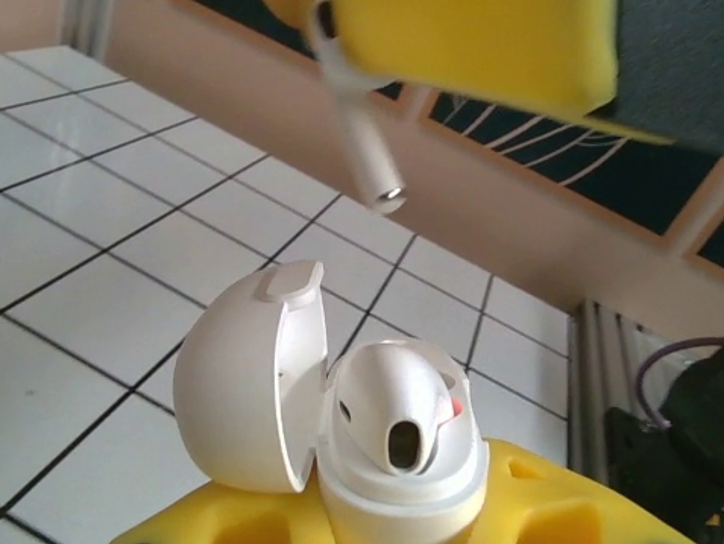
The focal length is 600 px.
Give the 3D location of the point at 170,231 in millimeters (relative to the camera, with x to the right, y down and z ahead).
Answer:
(-166, -35, 523)

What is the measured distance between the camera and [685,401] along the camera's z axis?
1.334 feet

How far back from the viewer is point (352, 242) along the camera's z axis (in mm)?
628

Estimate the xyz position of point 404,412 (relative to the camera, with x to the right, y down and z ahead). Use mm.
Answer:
(5, 15, 65)

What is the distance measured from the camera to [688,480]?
0.424m

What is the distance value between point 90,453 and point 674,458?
39.2 centimetres

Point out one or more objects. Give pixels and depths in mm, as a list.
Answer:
- lid (243,388): 65 mm
- charging case (401,525): 65 mm

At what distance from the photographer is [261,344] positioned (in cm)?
6.8

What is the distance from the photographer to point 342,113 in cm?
9.4

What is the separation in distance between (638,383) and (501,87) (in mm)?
519

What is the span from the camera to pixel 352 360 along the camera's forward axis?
73 mm

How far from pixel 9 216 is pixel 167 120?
269 mm

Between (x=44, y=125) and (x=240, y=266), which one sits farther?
(x=44, y=125)

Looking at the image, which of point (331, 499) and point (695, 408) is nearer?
point (331, 499)

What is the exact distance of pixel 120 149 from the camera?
597mm

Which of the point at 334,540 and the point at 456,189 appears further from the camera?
the point at 456,189

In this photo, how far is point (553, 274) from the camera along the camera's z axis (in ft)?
2.441
